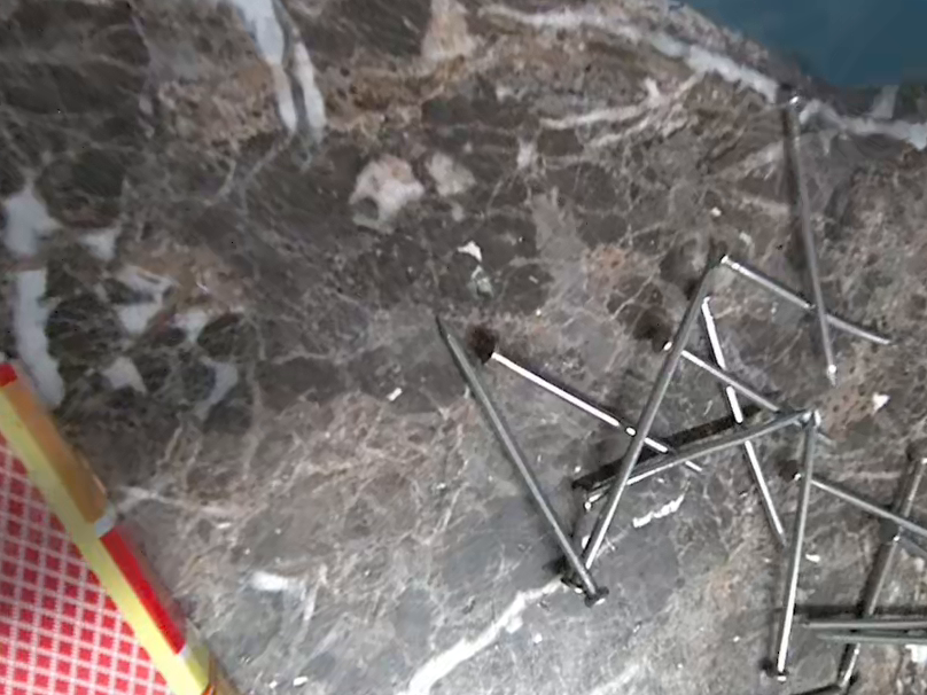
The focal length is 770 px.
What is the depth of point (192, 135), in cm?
14.9
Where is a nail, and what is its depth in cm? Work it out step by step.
Location: (491, 414)
Endpoints: (436, 316), (597, 601)
Size in the image = sqrt((597 - 436)^2 + (601 - 316)^2) = 327 px
Real size: about 7.8 cm
Depth = focal length * real size / size in the image = 770 * 7.8 / 327 = 18.4 cm
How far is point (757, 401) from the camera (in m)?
0.220
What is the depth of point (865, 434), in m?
0.242
